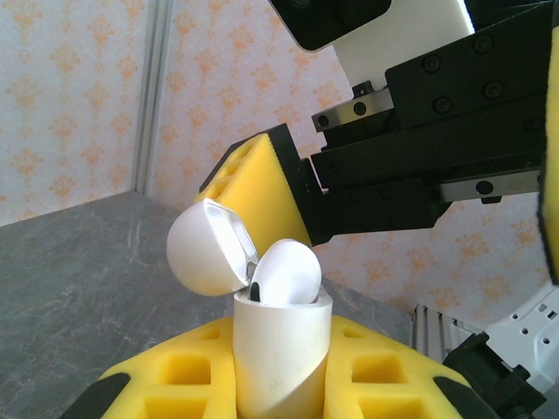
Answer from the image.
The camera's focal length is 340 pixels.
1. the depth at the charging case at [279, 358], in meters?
0.064
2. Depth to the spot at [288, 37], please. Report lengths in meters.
0.675
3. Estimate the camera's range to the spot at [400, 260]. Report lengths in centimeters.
70.3
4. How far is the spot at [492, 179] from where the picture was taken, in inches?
5.3
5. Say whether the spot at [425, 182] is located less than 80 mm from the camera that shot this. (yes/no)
no
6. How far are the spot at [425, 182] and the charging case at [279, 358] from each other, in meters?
0.108
